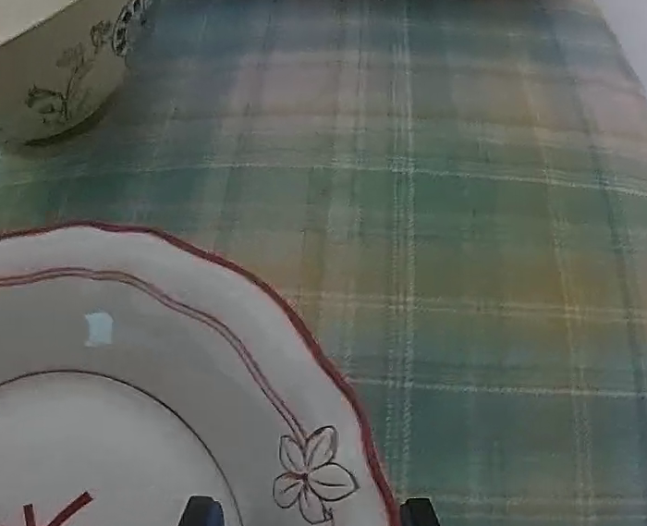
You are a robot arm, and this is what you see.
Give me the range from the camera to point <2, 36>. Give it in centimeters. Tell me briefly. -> I'd estimate 20.8 centimeters.
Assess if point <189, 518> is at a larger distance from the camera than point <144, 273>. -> No.
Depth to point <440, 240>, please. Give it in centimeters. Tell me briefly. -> 17.0 centimeters or so.
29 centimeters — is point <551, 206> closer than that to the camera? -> Yes.
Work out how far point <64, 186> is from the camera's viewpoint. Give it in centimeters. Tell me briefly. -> 19.6 centimeters or so.
